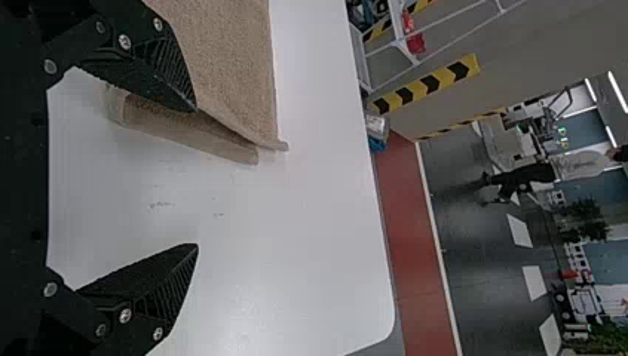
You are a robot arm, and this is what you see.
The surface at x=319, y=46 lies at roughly forty-eight centimetres from the camera.
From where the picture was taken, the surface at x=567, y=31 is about one hundred seventy-five centimetres away.
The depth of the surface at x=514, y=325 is four hundred four centimetres.
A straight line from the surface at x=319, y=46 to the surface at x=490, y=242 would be four hundred sixty-eight centimetres long.
